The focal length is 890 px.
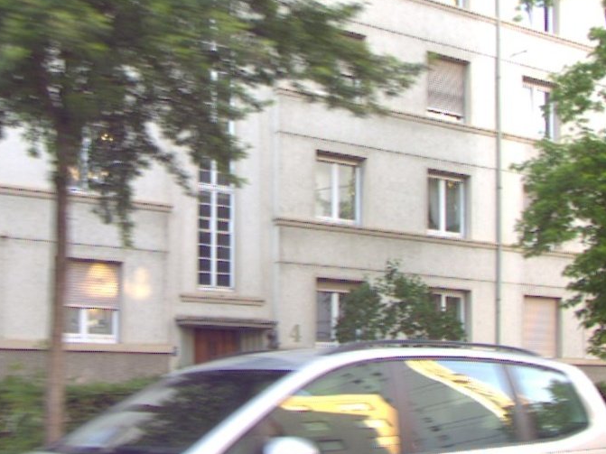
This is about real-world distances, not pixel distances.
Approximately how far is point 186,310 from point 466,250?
8.97m

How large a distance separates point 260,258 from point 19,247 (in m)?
6.07

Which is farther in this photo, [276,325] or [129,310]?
[276,325]

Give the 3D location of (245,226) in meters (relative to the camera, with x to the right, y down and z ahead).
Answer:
(-1.39, -0.02, 21.16)

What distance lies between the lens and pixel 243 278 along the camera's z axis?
2094 cm

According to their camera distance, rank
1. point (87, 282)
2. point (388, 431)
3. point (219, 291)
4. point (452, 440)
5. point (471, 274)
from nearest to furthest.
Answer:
point (388, 431)
point (452, 440)
point (87, 282)
point (219, 291)
point (471, 274)

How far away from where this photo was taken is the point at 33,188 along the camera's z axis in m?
17.6

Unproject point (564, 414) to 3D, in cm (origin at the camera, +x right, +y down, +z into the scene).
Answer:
(170, 120, 615)

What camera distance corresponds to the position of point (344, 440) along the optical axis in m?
5.15

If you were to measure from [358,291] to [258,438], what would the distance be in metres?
15.5

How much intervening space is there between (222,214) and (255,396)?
659 inches

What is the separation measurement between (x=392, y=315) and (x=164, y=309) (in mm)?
4916

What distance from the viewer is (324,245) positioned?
876 inches

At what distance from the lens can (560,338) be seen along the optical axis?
27.4 metres

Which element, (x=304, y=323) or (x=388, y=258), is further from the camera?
(x=388, y=258)

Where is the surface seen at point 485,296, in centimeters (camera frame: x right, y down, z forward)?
(489, 189, 2566)

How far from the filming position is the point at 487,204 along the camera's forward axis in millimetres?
26035

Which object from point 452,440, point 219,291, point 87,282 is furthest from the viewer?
point 219,291

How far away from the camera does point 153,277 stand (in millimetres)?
19173

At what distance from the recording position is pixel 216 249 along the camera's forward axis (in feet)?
74.8

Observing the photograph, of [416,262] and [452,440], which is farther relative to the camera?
[416,262]

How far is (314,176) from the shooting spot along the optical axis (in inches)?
914

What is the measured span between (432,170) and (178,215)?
8075 millimetres
